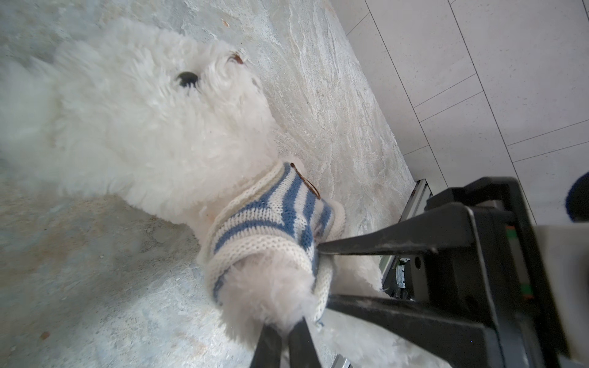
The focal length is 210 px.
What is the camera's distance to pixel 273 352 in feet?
0.212

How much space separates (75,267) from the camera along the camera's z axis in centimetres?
13.7

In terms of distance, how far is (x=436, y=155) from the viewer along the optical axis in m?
0.540

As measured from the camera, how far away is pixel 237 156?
0.122 metres

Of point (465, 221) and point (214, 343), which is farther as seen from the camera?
point (214, 343)

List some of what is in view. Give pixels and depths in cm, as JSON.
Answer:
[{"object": "blue-striped sweater", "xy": [264, 219], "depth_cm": 10.7}]

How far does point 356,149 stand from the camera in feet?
1.286

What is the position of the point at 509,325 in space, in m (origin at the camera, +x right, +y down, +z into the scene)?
(0.096, 0.051, 0.088)

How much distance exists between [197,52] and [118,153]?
0.066 metres

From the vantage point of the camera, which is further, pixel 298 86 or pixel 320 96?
pixel 320 96

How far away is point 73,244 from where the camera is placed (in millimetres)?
139

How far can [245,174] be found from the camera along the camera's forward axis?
126 millimetres

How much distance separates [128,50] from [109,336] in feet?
0.551

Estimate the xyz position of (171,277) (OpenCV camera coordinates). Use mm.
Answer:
(-92, 63, 169)

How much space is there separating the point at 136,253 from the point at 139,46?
0.131 m

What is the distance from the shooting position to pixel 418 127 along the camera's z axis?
532mm

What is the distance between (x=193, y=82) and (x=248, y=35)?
0.232 m
